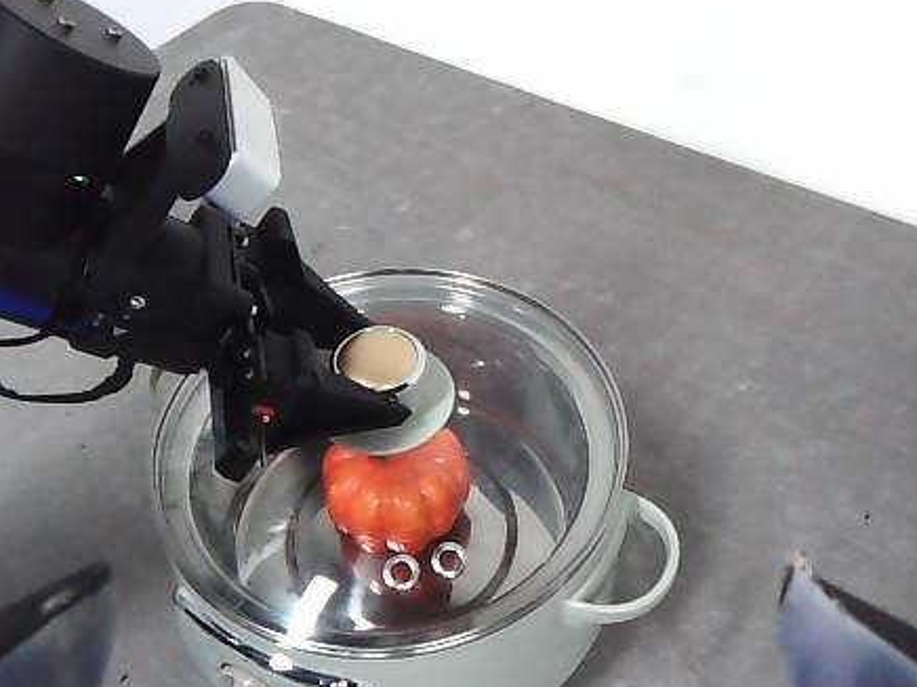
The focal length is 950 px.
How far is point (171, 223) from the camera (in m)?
0.370
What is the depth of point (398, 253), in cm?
77.0
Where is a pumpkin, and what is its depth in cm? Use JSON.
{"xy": [390, 503], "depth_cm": 49.6}
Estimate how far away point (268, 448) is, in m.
0.410
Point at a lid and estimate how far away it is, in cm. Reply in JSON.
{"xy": [541, 425], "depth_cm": 54.5}
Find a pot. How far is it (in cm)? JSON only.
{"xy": [331, 641], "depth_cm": 41.3}
